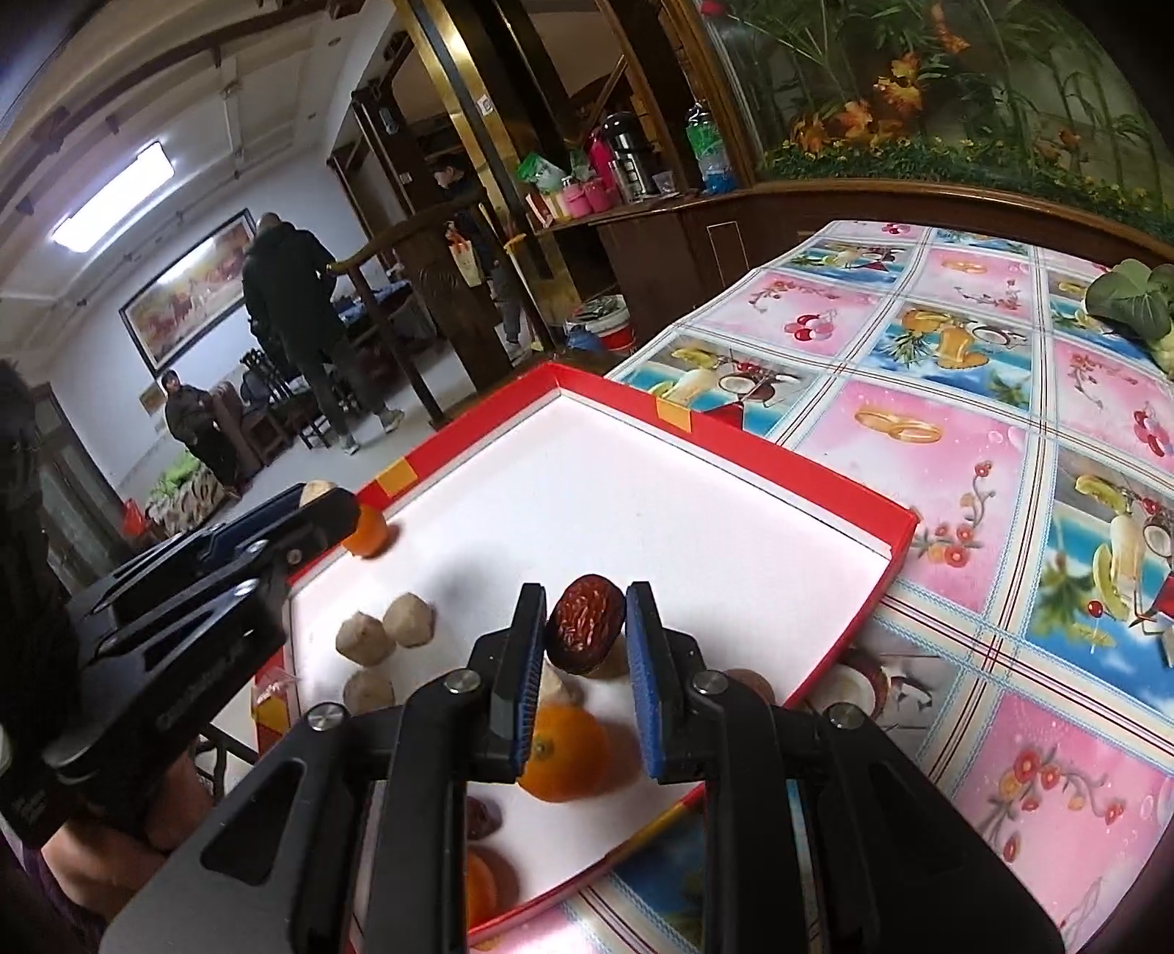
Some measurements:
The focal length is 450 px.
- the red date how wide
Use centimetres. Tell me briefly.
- Something like 1.8 cm.
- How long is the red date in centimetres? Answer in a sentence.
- My estimate is 2.6 cm.
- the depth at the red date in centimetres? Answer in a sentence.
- The camera is 10.8 cm from the red date.
